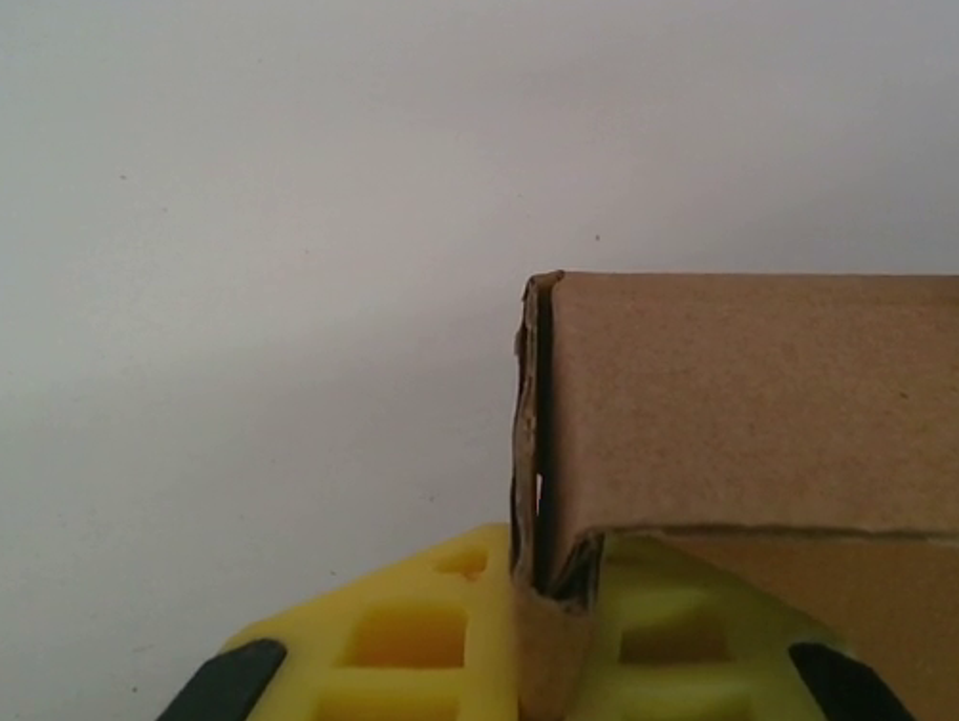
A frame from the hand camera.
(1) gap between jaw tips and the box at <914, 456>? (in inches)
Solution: Roughly 1.8 in.
